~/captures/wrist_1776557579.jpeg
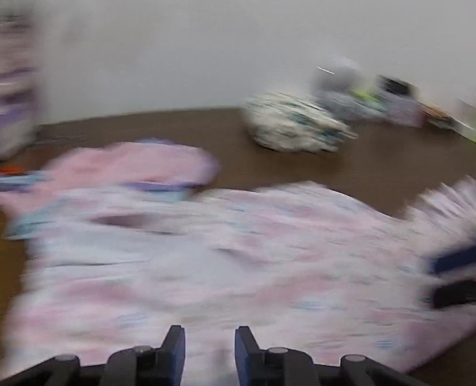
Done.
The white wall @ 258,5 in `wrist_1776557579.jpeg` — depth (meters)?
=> ~0.660 metres
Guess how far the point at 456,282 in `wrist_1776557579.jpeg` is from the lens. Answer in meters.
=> ~0.195 metres
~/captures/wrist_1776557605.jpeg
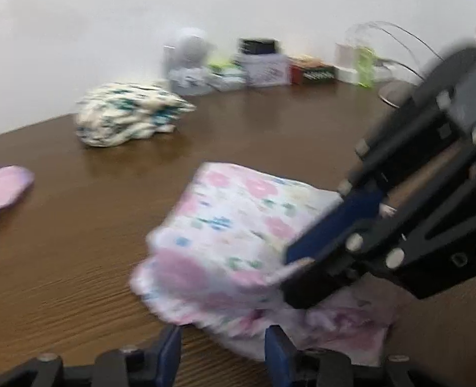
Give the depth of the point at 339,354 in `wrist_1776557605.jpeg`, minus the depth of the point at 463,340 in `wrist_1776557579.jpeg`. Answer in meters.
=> -0.127 metres
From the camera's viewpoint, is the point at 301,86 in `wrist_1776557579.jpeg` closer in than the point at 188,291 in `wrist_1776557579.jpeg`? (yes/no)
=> no
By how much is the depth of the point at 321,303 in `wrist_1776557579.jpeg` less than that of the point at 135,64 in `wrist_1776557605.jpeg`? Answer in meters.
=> 0.439 metres
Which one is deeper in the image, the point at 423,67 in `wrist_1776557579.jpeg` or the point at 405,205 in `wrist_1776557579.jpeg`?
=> the point at 423,67 in `wrist_1776557579.jpeg`
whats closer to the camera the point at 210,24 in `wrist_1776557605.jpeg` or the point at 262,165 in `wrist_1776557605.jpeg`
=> the point at 262,165 in `wrist_1776557605.jpeg`
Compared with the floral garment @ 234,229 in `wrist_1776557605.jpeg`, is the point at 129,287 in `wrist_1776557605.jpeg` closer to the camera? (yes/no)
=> no
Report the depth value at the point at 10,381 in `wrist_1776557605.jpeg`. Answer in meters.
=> ~0.071 metres
